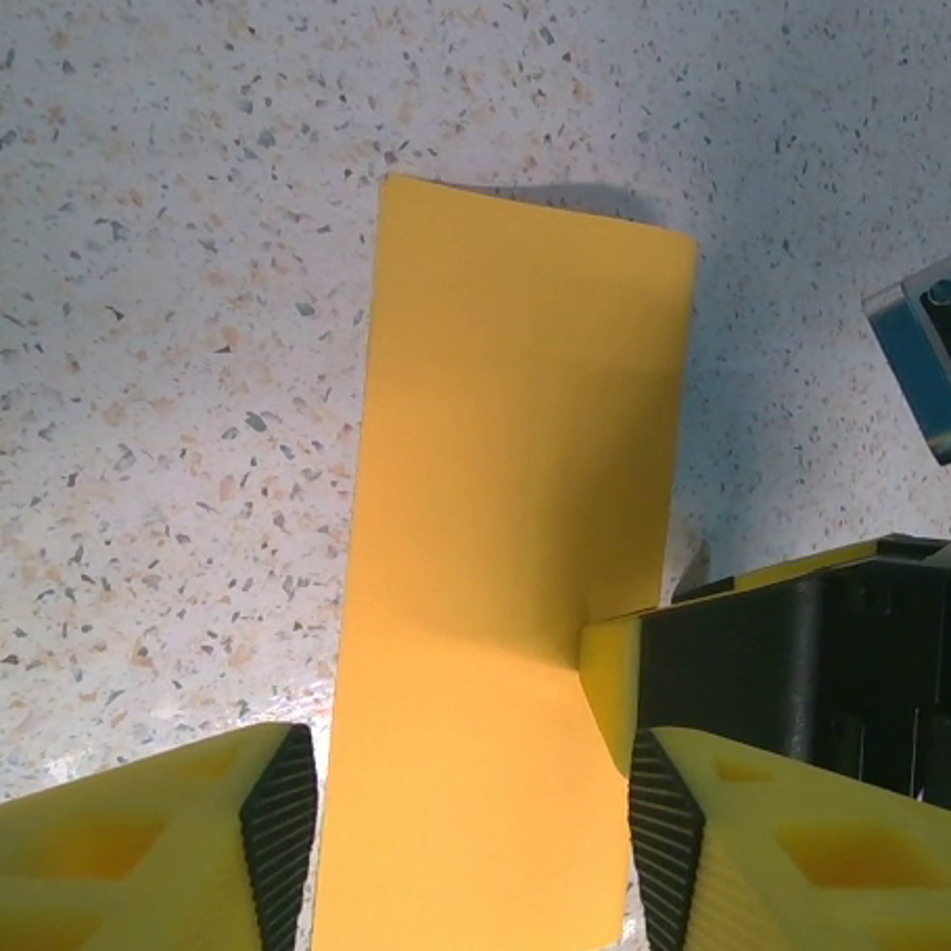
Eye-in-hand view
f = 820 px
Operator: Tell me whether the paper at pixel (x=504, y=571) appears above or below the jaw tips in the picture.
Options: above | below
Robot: above
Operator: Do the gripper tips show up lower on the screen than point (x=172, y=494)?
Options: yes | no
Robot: yes
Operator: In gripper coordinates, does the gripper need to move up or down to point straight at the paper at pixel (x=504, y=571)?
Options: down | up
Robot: down
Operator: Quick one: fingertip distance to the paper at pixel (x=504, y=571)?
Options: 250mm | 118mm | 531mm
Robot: 118mm
